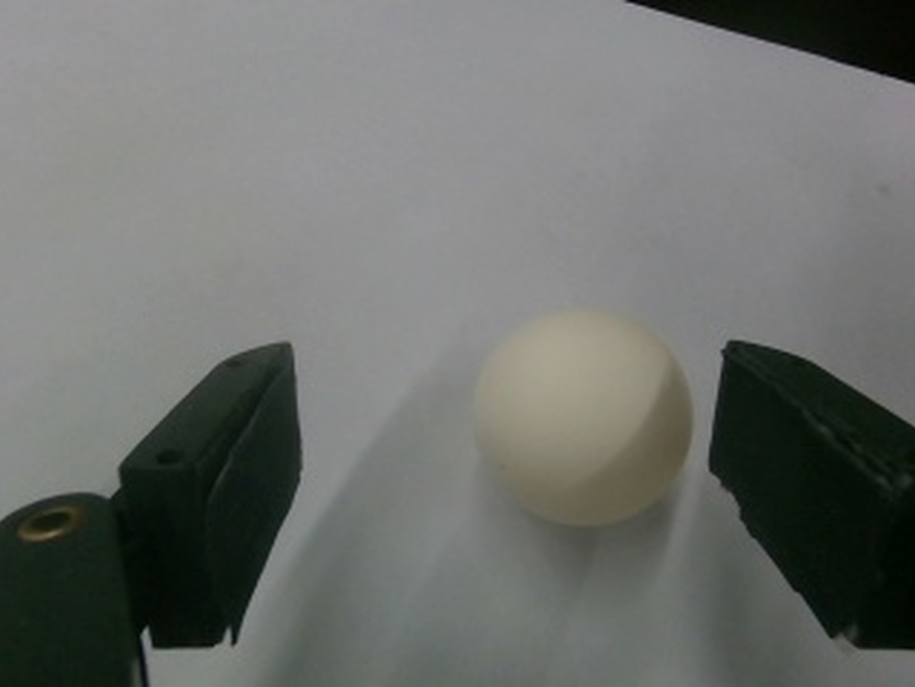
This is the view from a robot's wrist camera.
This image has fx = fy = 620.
[request] With the gripper opened to 8.4 cm, will the white ball fit between the fingers? True or false?
[reply] true
